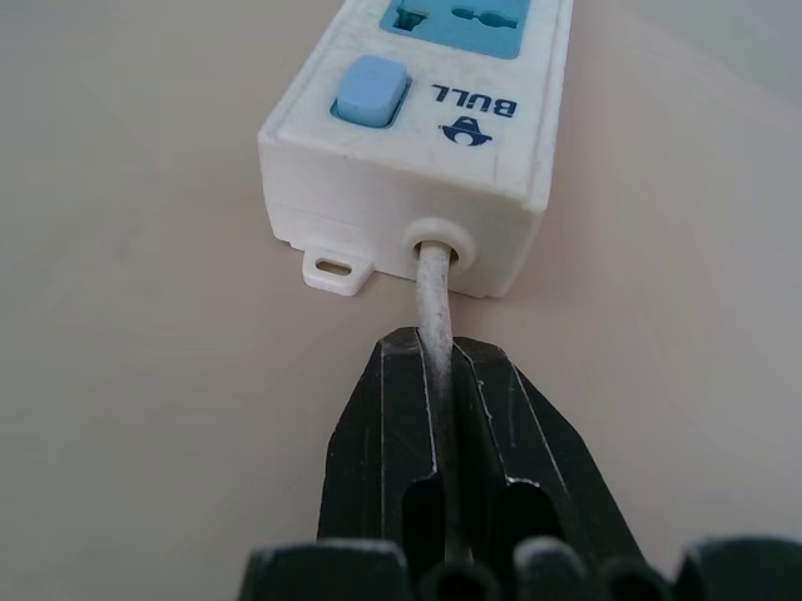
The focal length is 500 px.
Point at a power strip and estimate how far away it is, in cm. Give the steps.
Position in the image: (426, 125)
Endpoints: (258, 145), (554, 148)
Size in pixels = √((554 - 258)² + (148 - 145)²) = 296 px
True size ≈ 6.4 cm
Distance = focal length · true size / size in pixels = 500 · 6.4 / 296 = 10.8 cm
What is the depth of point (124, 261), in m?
0.124
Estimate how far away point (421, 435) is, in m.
0.064
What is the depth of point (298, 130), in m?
0.099
